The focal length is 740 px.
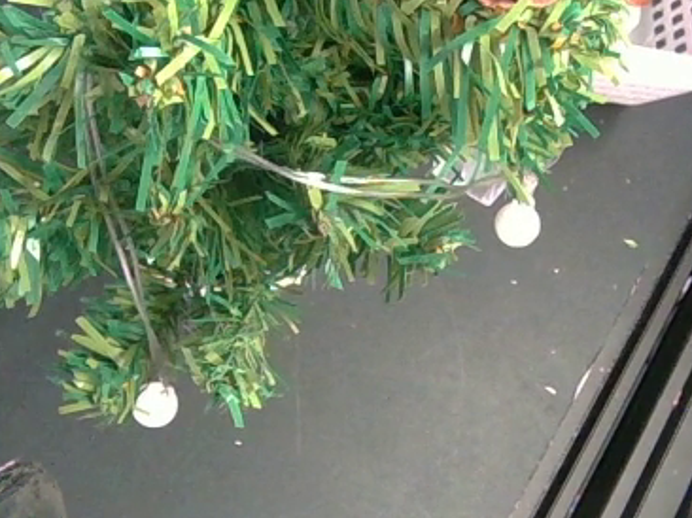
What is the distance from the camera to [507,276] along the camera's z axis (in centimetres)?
41.4

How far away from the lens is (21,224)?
0.174m

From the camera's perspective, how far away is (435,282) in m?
0.403

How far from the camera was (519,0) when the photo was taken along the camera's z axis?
134 mm

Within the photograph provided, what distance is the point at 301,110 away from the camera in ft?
0.662

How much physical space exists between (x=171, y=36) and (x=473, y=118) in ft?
0.193

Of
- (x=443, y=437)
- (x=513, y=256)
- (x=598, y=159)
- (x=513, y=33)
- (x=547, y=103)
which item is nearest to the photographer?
(x=513, y=33)

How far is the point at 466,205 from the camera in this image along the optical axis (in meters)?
0.419

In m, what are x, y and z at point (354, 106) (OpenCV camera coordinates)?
(0.002, -0.042, 0.204)

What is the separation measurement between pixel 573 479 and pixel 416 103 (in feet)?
0.932

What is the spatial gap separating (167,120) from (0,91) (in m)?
0.031

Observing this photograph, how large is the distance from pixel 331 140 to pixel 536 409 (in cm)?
24.9

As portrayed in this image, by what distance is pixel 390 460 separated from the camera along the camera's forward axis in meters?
0.374

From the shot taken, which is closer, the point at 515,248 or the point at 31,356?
the point at 31,356

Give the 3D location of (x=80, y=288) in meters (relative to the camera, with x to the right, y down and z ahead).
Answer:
(-0.126, 0.014, 0.359)

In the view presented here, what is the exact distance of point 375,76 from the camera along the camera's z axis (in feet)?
0.649

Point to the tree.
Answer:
(242, 76)

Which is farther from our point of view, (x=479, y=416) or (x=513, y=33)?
(x=479, y=416)
